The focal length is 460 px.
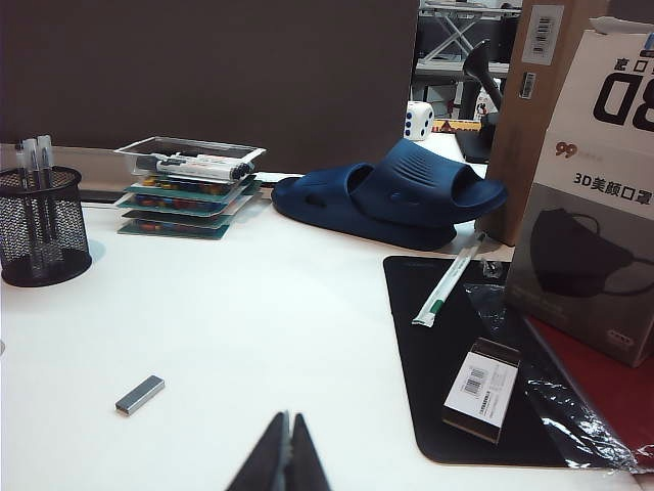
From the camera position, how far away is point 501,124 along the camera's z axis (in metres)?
0.59

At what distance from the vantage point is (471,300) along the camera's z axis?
46.6cm

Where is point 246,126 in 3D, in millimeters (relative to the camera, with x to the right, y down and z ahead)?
(-138, -188, 745)

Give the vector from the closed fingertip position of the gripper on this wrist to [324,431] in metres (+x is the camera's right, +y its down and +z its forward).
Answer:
(0.003, 0.089, 0.219)

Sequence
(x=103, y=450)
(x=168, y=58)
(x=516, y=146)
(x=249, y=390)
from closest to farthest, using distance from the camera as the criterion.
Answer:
(x=103, y=450), (x=249, y=390), (x=516, y=146), (x=168, y=58)

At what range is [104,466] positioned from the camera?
0.923 ft

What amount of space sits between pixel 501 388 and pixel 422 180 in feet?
0.94

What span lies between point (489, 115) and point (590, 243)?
0.81 m

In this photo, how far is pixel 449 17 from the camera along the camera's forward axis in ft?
13.63

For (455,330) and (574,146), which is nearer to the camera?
(574,146)

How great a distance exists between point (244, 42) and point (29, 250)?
421mm

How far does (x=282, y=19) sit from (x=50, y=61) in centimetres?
36.0

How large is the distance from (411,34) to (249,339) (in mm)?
519

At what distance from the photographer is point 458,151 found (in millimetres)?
1070

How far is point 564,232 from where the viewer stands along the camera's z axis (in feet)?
1.29

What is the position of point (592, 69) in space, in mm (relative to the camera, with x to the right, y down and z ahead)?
(197, -133, 354)

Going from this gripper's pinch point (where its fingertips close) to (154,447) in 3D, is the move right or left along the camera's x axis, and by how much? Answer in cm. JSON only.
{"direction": "left", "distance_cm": 10.4}

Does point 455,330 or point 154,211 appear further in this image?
point 154,211

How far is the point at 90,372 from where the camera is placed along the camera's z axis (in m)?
0.35

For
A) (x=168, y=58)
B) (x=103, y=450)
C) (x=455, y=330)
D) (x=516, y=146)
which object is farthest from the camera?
(x=168, y=58)

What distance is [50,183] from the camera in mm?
482

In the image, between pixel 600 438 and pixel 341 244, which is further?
pixel 341 244

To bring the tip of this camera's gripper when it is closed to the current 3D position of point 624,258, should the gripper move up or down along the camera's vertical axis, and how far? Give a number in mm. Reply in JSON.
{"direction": "up", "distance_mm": 26}

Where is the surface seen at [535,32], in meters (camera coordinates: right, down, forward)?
(0.229, -0.238, 0.526)

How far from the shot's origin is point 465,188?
584 mm

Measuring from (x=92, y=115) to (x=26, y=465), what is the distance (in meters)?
0.60

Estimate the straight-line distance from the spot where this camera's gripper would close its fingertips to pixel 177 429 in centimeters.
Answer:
24.9
